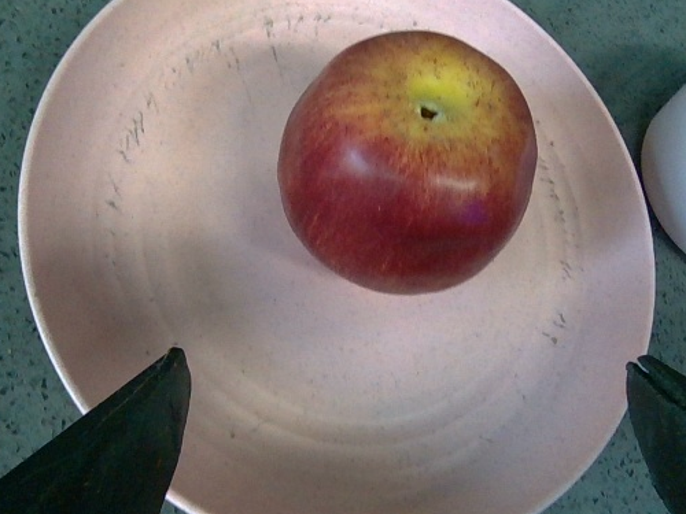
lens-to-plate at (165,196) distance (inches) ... 7.6
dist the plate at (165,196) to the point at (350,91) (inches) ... 3.2
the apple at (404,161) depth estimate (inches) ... 5.6
